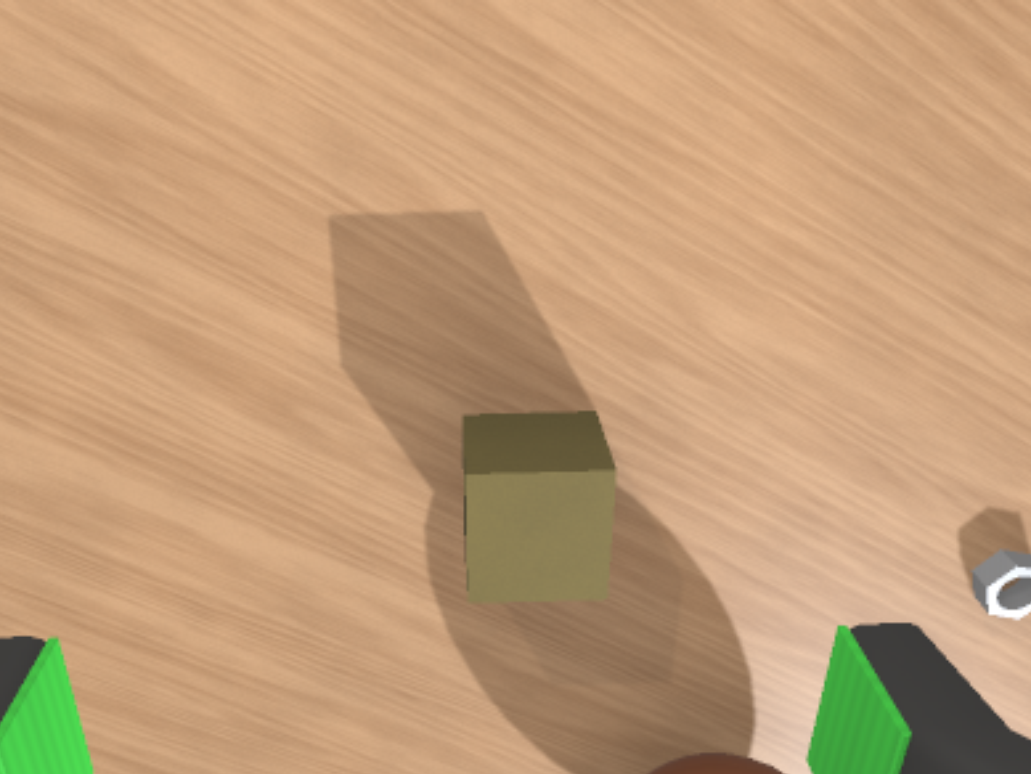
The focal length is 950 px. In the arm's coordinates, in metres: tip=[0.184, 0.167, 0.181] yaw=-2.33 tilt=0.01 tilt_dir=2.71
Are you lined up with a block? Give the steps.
Block: pixel (536, 507)
Where the gripper would land: (443, 370)
Offset right in the image ≈ 0.017 m
Offset up in the image ≈ -0.017 m
Image right, in the arm's axes = (cos(yaw), sin(yaw)) = (cos(-2.33), sin(-2.33)) = (-0.688, -0.725)
Image up, in the arm's axes = (-sin(yaw), cos(yaw)) = (0.725, -0.688)
Move = offset right × image right + offset up × image up = 0.017 × (-0.688, -0.725) + (-0.017) × (0.725, -0.688) = (-0.024, -0.001) m
Goal = tip + move = (0.184, 0.167) + (-0.024, -0.001) = (0.160, 0.166) m
Distance to move = √((-0.024)² + (-0.001)²) = 0.024 m
Lined up (within 0.02 m)? 0.024 ≥ 0.02, so no
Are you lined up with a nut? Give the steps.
Nut: pixel (1016, 595)
Where the gripper would land: (443, 370)
Offset right in the image ≈ 0.126 m
Offset up in the image ≈ -0.054 m
Image right, in the arm's axes = (cos(yaw), sin(yaw)) = (cos(-2.33), sin(-2.33)) = (-0.688, -0.725)
Image up, in the arm's axes = (-sin(yaw), cos(yaw)) = (0.725, -0.688)
Move = offset right × image right + offset up × image up = 0.126 × (-0.688, -0.725) + (-0.054) × (0.725, -0.688) = (-0.126, -0.054) m
Goal = tip + move = (0.184, 0.167) + (-0.126, -0.054) = (0.058, 0.113) m
Distance to move = √((-0.126)² + (-0.054)²) = 0.137 m
Lined up (within 0.02 m)? 0.137 ≥ 0.02, so no
